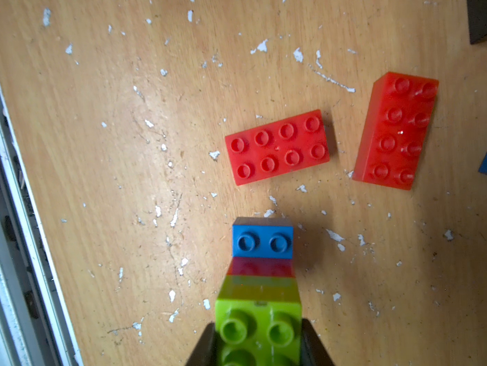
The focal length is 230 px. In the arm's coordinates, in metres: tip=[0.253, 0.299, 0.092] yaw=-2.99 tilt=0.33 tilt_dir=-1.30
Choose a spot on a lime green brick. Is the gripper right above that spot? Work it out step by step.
Lime green brick: at (258, 303)
Spot straight below the gripper: (251, 334)
Offset right in the image ≈ 0.003 m
Offset up in the image ≈ 0.020 m
Image right, in the arm's axes = (cos(yaw), sin(yaw)) = (cos(-2.99), sin(-2.99)) = (-0.989, -0.151)
Image up, in the arm's axes = (-sin(yaw), cos(yaw)) = (0.151, -0.989)
Move = offset right · image right + offset up · image up = 0.003 · (-0.989, -0.151) + 0.020 · (0.151, -0.989) = (0.000, -0.020) m
New position = tip + move = (0.253, 0.299) + (0.000, -0.020) = (0.253, 0.279) m
Length of the move = √(0.000² + (-0.020)²) = 0.02000 m
Lined up (within 0.02 m)? 0.02000 ≥ 0.02, so no
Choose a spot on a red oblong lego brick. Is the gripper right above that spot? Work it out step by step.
Red oblong lego brick: at (284, 146)
Spot straight below the gripper: (251, 334)
Offset right in the image ≈ 0.018 m
Offset up in the image ≈ 0.075 m
Image right, in the arm's axes = (cos(yaw), sin(yaw)) = (cos(-2.99), sin(-2.99)) = (-0.989, -0.151)
Image up, in the arm's axes = (-sin(yaw), cos(yaw)) = (0.151, -0.989)
Move = offset right · image right + offset up · image up = 0.018 · (-0.989, -0.151) + 0.075 · (0.151, -0.989) = (-0.006, -0.077) m
New position = tip + move = (0.253, 0.299) + (-0.006, -0.077) = (0.247, 0.222) m
Length of the move = √((-0.006)² + (-0.077)²) = 0.077 m
Lined up (within 0.02 m)? 0.077 ≥ 0.02, so no
